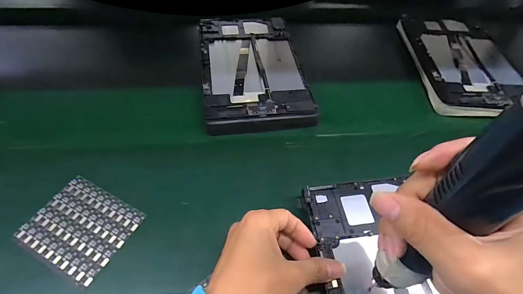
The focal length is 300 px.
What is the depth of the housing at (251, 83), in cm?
45.7
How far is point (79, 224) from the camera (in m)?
0.302
